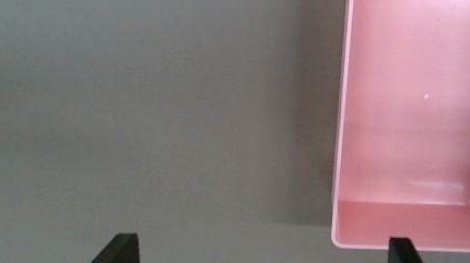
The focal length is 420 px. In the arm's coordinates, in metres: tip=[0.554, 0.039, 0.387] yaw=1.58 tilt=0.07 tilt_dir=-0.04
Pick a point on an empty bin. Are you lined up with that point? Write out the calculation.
Empty bin: at (342, 100)
Going straight down, the gripper lands at: (284, 83)
Gap right in the image ≈ 0.063 m
Gap up in the image ≈ -0.004 m
Image right, in the arm's axes = (cos(yaw), sin(yaw)) = (cos(1.58), sin(1.58)) = (-0.009, 1.000)
Image up, in the arm's axes = (-sin(yaw), cos(yaw)) = (-1.000, -0.009)
Move = gap right * image right + gap up * image up = 0.063 * (-0.009, 1.000) + (-0.004) * (-1.000, -0.009) = (0.003, 0.063) m
New position = tip + move = (0.554, 0.039) + (0.003, 0.063) = (0.557, 0.102) m
Distance to move = sqrt(0.003^2 + 0.063^2) = 0.063 m
Lined up (within 0.02 m)? 0.063 >= 0.02, so no
